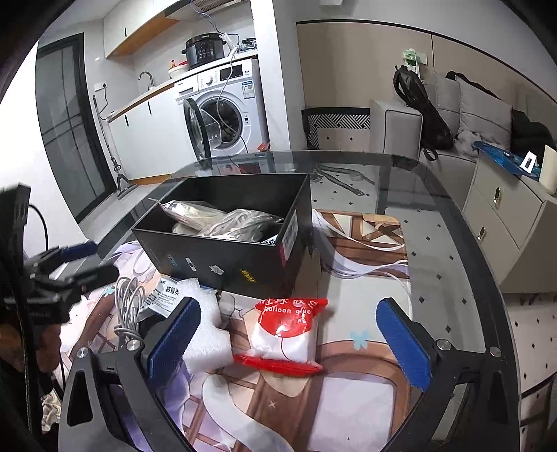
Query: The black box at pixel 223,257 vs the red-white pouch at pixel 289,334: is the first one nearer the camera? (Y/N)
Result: N
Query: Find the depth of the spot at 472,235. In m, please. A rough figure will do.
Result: It's about 0.23m away.
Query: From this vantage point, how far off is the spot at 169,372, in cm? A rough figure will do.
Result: Roughly 6cm from the viewpoint.
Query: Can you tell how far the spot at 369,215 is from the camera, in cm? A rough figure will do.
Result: Its depth is about 28cm.
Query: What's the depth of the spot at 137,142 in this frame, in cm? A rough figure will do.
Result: It's roughly 151cm from the lens.
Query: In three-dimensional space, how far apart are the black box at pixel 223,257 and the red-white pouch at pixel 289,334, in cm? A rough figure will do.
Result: It comes to 8cm.
